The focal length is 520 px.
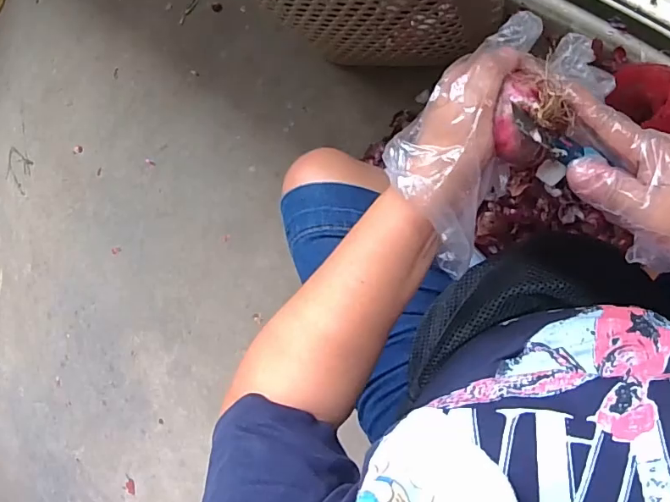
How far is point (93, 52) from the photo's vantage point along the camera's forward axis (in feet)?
3.943

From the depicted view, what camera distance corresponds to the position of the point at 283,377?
0.315m

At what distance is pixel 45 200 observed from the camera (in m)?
1.237

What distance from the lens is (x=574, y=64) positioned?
260 mm

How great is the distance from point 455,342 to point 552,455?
0.186m

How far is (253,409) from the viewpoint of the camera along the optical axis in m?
0.309

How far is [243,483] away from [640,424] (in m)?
0.201

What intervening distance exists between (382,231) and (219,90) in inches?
33.63

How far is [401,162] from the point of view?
0.285 m

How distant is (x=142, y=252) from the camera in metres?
1.101

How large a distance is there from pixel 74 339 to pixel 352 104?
0.898m

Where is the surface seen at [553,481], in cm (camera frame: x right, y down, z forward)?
(8.5, 10.2, 19.2)

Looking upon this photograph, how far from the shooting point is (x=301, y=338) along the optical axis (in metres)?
0.315

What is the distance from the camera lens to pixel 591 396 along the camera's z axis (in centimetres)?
22.5

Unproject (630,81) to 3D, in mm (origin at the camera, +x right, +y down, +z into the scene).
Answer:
(436, -249, 655)

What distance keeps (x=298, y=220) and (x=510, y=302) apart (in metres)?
0.232

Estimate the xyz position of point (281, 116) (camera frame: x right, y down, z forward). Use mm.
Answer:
(-107, -251, 972)
